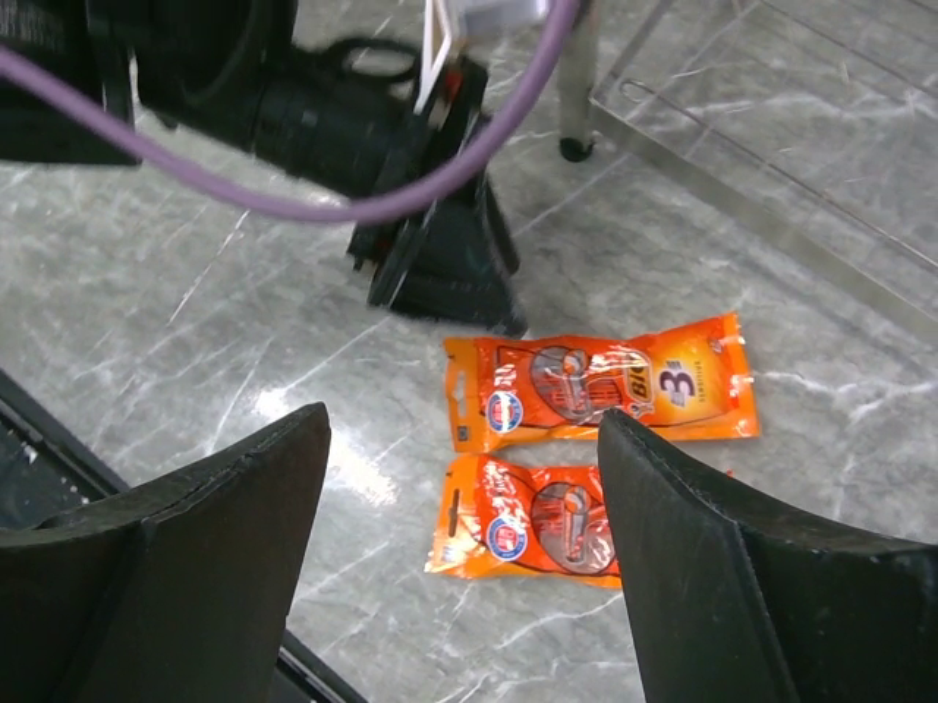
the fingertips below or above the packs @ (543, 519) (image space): above
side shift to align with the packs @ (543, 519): 4 cm right
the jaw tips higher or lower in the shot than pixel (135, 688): higher
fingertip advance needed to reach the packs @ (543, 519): 6 cm
